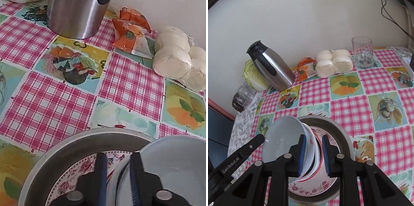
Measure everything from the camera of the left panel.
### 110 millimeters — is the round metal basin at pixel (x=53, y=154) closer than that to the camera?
No

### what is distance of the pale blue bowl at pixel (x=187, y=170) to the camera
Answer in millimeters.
Its depth is about 154 millimeters.

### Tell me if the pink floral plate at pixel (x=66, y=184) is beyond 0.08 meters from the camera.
Yes

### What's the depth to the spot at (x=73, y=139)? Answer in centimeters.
Somewhere near 22.0 centimeters.

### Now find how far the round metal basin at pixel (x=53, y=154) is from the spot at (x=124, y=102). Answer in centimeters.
~17.4 centimeters

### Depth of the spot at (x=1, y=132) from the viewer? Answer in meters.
I'd estimate 0.246 meters.

